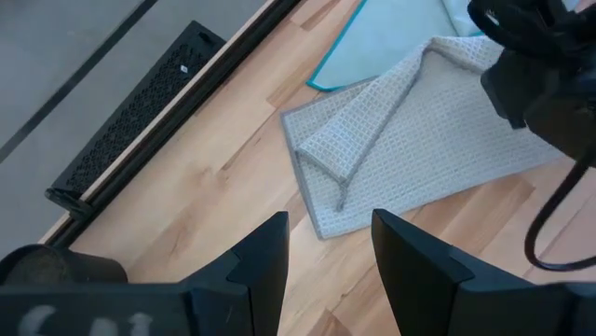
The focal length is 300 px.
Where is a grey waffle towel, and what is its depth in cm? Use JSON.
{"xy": [419, 140], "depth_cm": 37.3}
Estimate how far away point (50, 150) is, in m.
1.567
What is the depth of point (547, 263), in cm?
31.5
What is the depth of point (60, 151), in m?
1.553
